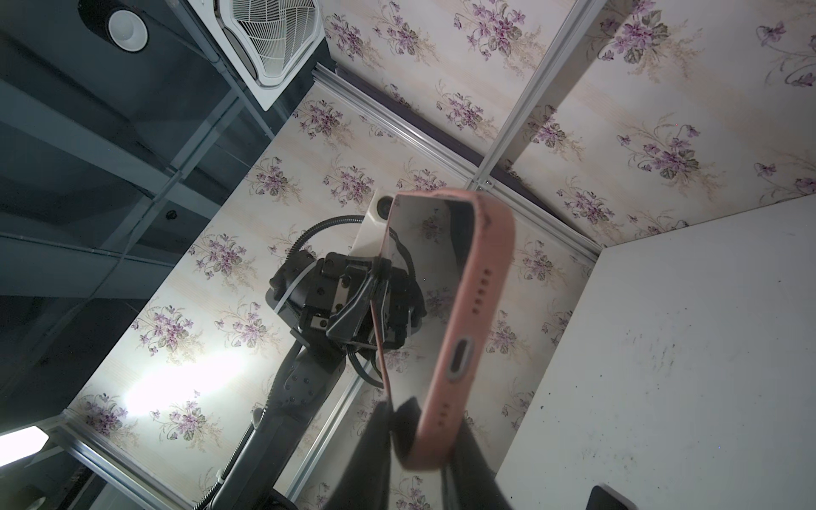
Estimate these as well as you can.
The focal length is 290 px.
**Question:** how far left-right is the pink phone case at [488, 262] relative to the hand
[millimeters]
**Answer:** 19 mm right, approximately.

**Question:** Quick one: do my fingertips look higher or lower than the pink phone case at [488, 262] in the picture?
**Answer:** The fingertips are lower in the picture.

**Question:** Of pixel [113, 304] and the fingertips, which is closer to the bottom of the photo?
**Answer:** The fingertips are closer to the bottom edge than pixel [113, 304].

